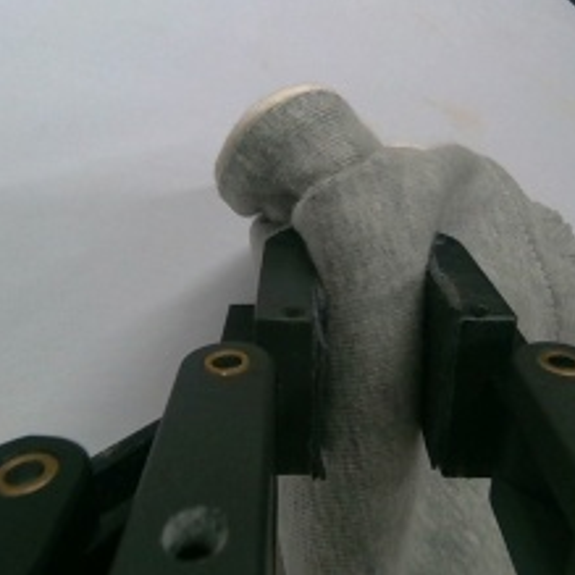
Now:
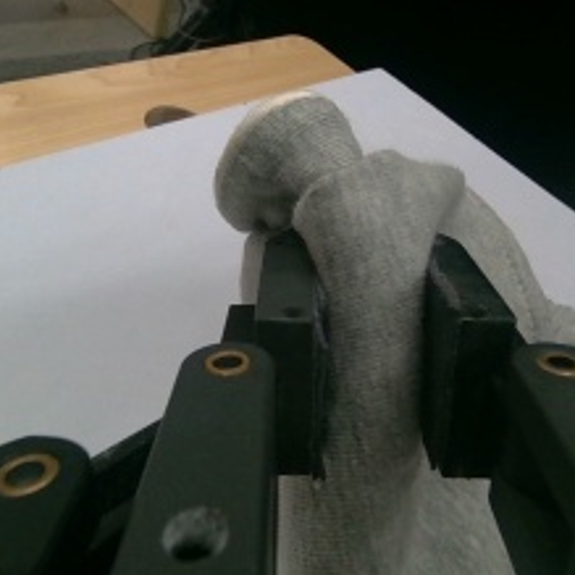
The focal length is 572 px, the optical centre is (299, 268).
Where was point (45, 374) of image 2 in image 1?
[93, 223]
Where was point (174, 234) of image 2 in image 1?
[269, 79]
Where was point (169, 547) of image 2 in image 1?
on the gripper
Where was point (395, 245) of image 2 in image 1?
moved
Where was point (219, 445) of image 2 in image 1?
on the gripper
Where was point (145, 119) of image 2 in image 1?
out of view
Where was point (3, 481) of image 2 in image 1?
on the gripper
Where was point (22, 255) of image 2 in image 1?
[71, 65]
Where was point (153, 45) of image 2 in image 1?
out of view
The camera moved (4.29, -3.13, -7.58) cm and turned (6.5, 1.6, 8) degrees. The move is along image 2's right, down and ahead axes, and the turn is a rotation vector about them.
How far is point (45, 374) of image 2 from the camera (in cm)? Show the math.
Match in image 1: (93, 223)
Lens distortion: small
Corrected for the turn = (93, 223) rotated by (-6.5, -1.6, -8) degrees = (75, 318)
Disparity in y = 318 - 374 = -56 px
Pixels from centre = 318 - 268 = 50 px
Depth = (focal length * move down - pixels from centre * move ahead) / disparity = (572 * (-3.13) - 50 * (-7.58)) / (-56) = (-1790.36 - (-379)) / (-56) = -1411.36 / (-56) = 25.2 cm
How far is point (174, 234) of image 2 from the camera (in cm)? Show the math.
Match in image 1: (269, 79)
Lens distortion: small
Corrected for the turn = (269, 79) rotated by (-6.5, -1.6, -8) degrees = (233, 155)
Disparity in y = 155 - 234 = -79 px
Pixels from centre = 155 - 268 = -113 px
Depth = (focal length * move down - pixels from centre * move ahead) / disparity = (572 * (-3.13) - (-113) * (-7.58)) / (-79) = (-1790.36 - 856.54) / (-79) = -2646.9 / (-79) = 33.5 cm
